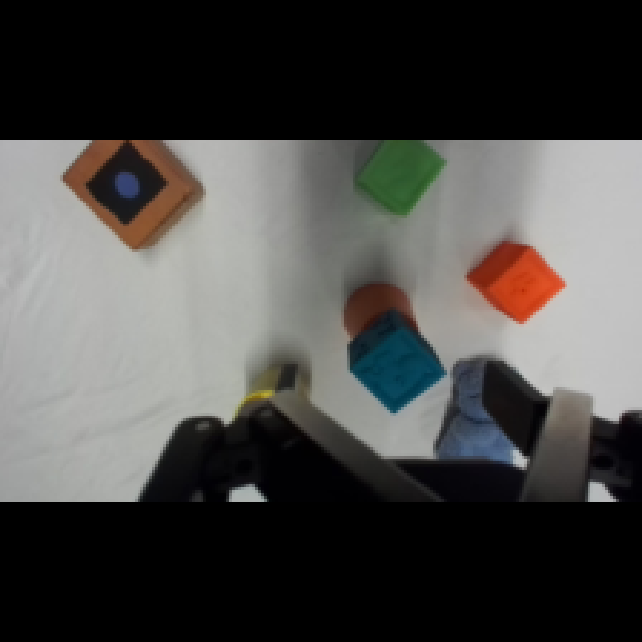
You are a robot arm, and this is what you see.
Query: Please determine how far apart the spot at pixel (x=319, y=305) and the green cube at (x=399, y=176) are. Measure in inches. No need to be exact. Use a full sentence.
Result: A straight line from the spot at pixel (x=319, y=305) to the green cube at (x=399, y=176) would be 6 inches long.
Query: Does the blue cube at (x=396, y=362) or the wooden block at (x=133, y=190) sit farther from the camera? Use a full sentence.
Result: Of the blue cube at (x=396, y=362) and the wooden block at (x=133, y=190), the more distant from the viewpoint is the wooden block.
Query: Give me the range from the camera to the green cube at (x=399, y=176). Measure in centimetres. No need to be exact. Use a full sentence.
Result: Along the camera's viewing axis, the green cube at (x=399, y=176) is 30 centimetres out.
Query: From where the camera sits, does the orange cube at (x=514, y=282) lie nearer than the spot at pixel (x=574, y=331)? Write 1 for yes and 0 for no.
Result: 1
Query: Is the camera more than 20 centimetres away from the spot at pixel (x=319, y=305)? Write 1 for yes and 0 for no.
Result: 1
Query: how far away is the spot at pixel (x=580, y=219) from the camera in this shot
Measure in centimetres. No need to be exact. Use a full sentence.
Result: The spot at pixel (x=580, y=219) has a depth from the camera of 36 centimetres.
